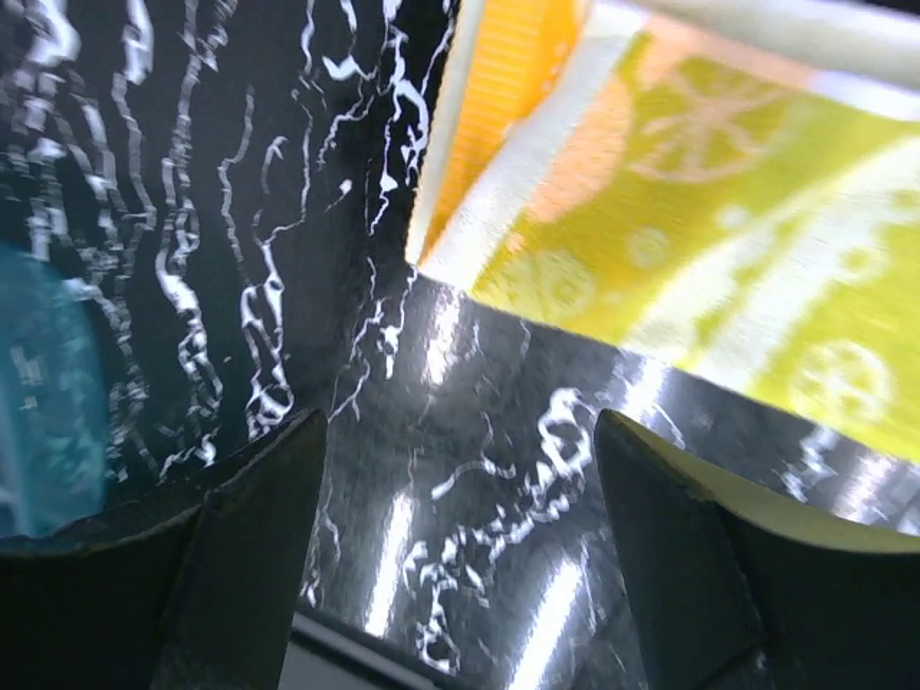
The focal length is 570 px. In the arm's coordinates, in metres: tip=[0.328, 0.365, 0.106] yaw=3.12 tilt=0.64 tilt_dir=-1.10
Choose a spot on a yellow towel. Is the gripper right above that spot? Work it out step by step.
Yellow towel: pixel (700, 209)
Going straight down, the gripper lands at: (541, 324)
Offset right in the image ≈ 0.057 m
Offset up in the image ≈ 0.052 m
Image right, in the arm's axes = (cos(yaw), sin(yaw)) = (cos(3.12), sin(3.12)) = (-1.000, 0.022)
Image up, in the arm's axes = (-sin(yaw), cos(yaw)) = (-0.022, -1.000)
Move = offset right × image right + offset up × image up = 0.057 × (-1.000, 0.022) + 0.052 × (-0.022, -1.000) = (-0.058, -0.051) m
Goal = tip + move = (0.328, 0.365) + (-0.058, -0.051) = (0.270, 0.314) m
Distance to move = √((-0.058)² + (-0.051)²) = 0.077 m
Lined up (within 0.02 m)? 0.077 ≥ 0.02, so no
